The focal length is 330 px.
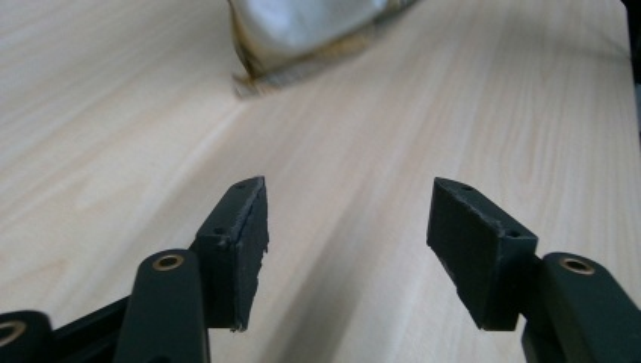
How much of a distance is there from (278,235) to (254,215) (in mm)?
62

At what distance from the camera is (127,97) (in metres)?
0.174

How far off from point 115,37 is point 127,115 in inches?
2.59

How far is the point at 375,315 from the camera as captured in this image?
134 mm

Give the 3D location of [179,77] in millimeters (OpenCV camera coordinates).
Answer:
(-81, -59, 187)

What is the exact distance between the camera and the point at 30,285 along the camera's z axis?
12.2 centimetres

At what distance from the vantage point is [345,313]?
0.435 ft

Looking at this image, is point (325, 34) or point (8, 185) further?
point (325, 34)

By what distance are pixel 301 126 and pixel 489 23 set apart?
19.6cm

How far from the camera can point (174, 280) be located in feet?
0.203

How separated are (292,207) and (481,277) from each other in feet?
0.310

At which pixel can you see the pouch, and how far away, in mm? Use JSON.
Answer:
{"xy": [303, 31], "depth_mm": 188}

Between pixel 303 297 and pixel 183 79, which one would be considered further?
pixel 183 79

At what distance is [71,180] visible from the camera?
14.6 centimetres

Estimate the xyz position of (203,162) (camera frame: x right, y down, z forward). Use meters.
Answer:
(-0.057, -0.009, 0.160)

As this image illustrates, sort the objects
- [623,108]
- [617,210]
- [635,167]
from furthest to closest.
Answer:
[623,108] → [635,167] → [617,210]

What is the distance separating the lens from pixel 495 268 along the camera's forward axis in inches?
2.77

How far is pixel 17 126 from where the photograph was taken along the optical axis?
0.156 m
